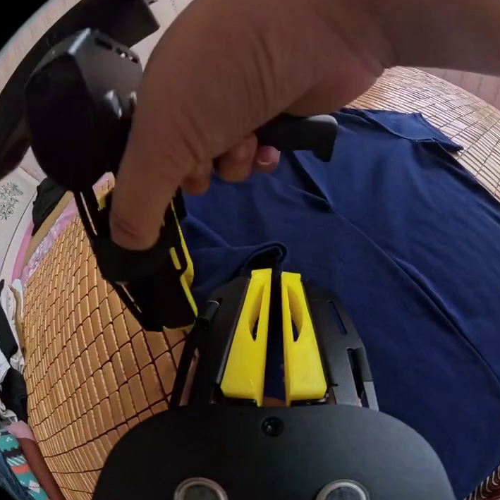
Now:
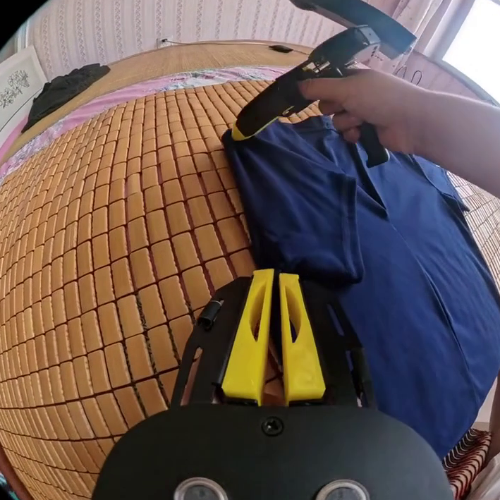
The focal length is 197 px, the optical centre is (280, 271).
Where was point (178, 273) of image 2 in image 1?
[133, 341]
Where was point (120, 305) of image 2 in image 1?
[107, 371]
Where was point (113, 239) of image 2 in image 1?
[96, 321]
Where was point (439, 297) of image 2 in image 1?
[433, 291]
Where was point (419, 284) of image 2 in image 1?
[391, 285]
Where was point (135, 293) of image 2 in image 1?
[113, 361]
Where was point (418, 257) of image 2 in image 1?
[387, 244]
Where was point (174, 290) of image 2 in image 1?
[132, 355]
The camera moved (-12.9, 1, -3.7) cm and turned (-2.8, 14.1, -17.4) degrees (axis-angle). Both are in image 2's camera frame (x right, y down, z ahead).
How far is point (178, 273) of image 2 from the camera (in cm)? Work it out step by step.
Match in image 1: (133, 341)
Lens distortion: too large to triangulate
Depth by eye: about 17.4 cm
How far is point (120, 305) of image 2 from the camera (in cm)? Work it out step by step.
Match in image 1: (107, 371)
Lens distortion: too large to triangulate
Depth by eye: about 15.2 cm
